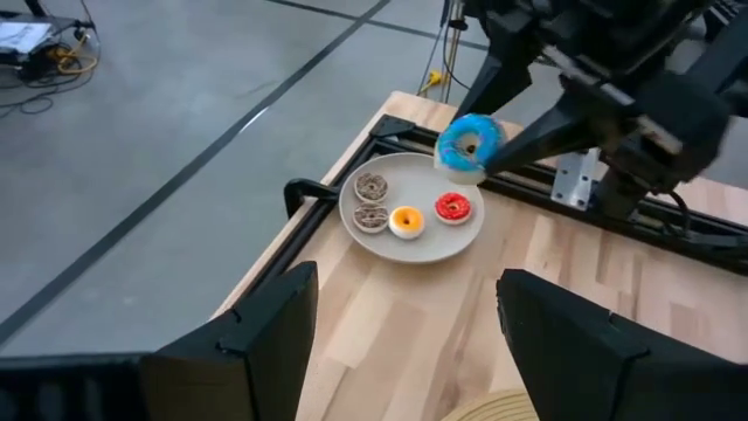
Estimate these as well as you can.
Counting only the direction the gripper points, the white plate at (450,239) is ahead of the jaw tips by 36.6 centimeters.
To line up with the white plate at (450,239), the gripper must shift right.
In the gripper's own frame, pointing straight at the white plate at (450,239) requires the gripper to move down.
